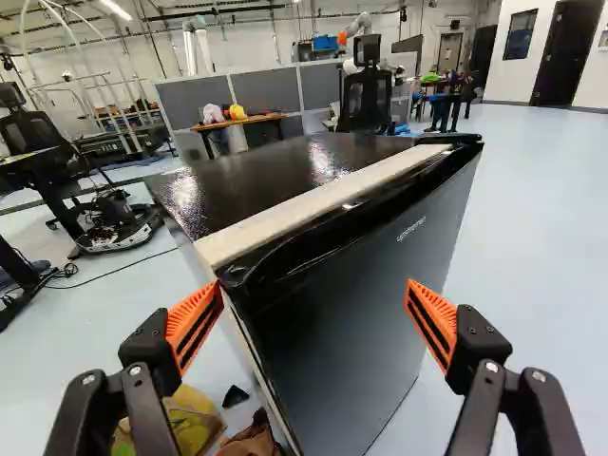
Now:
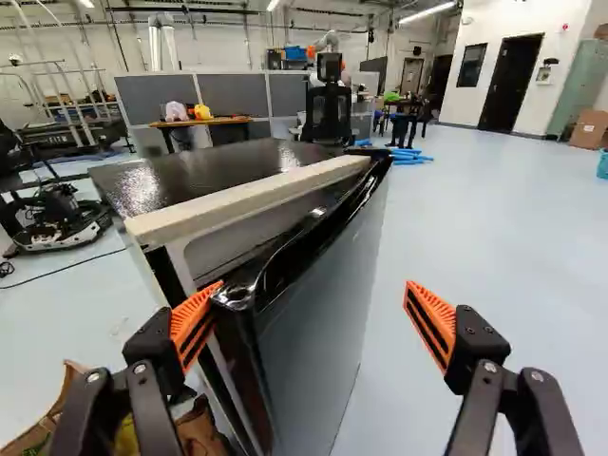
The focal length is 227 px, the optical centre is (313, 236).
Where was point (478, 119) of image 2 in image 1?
[530, 94]
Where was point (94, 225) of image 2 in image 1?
[146, 227]
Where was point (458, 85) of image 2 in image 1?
[504, 57]
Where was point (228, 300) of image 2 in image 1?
moved
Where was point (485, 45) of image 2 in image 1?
[535, 11]
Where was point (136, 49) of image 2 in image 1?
[172, 56]
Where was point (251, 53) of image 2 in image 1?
[279, 48]
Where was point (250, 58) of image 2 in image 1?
[278, 53]
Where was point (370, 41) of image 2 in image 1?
[403, 20]
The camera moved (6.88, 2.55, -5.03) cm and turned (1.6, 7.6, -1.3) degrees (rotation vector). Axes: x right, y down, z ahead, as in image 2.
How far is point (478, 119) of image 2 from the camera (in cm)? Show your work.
Same point in image 1: (530, 94)
Lens distortion: too large to triangulate
Depth ≈ 607.2 cm
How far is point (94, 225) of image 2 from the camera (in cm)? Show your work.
Same point in image 1: (146, 227)
Lens distortion: small
Without the rotation = (146, 227) rotated by (-1.6, -7.6, 1.3) degrees = (95, 228)
Shift in y = 228 − 225 = 3 px, too small to triangulate
Depth ≈ 173.4 cm
